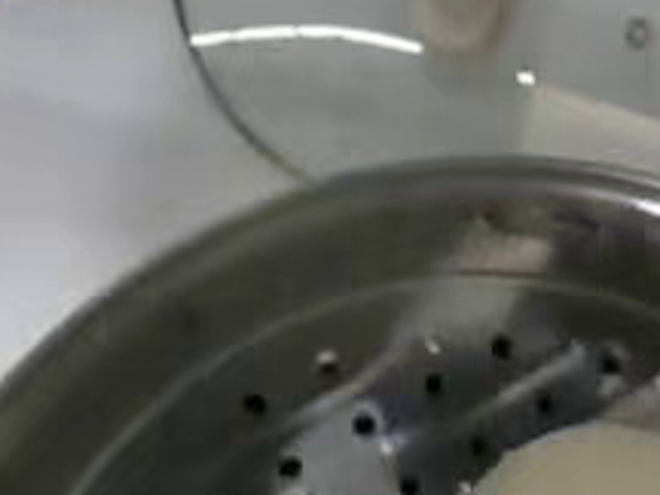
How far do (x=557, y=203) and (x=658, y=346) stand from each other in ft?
0.242

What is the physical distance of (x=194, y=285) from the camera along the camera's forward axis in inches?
10.13

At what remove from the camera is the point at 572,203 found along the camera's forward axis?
26.7 centimetres

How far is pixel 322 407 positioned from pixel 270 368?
0.019 meters

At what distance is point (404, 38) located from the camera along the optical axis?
53.0cm

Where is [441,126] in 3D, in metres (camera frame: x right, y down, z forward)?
(0.056, -0.059, 0.511)

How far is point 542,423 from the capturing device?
306 mm

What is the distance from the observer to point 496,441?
30.5cm

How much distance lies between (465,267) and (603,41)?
0.870 ft

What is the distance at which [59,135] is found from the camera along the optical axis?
51.9 centimetres

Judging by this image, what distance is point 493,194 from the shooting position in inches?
10.43

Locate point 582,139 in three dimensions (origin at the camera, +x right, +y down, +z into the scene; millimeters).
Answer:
(73, -32, 291)

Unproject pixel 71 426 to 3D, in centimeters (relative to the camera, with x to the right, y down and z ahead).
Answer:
(-6.3, 4.5, 27.0)

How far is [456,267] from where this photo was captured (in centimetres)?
30.9

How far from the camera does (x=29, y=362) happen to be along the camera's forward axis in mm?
245

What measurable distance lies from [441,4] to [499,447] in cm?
27.4

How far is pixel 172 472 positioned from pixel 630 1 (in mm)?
367

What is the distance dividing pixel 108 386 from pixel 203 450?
0.151 ft
